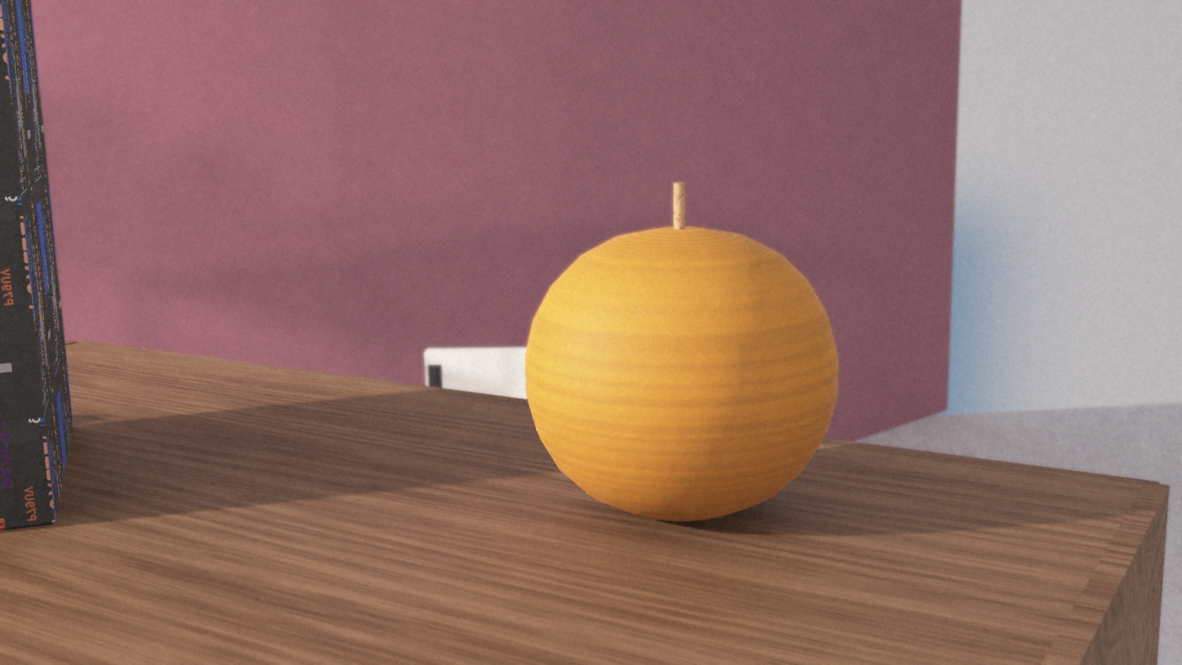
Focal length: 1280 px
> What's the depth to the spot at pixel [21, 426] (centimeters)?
29.0
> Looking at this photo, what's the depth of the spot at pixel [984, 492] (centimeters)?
30.7
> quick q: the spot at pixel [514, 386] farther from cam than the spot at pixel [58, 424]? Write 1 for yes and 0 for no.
1
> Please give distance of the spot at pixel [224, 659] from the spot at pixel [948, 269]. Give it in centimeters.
523.4
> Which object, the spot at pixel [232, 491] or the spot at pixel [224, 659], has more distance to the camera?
spot at pixel [232, 491]
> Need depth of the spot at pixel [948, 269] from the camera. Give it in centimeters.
522.5
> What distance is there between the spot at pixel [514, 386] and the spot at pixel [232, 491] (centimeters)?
227.3
